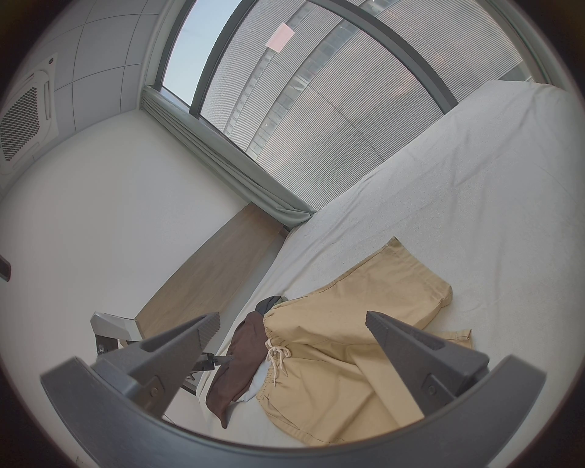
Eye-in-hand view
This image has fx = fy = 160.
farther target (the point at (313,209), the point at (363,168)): The point at (313,209).
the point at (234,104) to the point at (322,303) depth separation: 64.7 cm.
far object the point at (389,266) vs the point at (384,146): The point at (384,146).
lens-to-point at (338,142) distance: 101.5 cm.
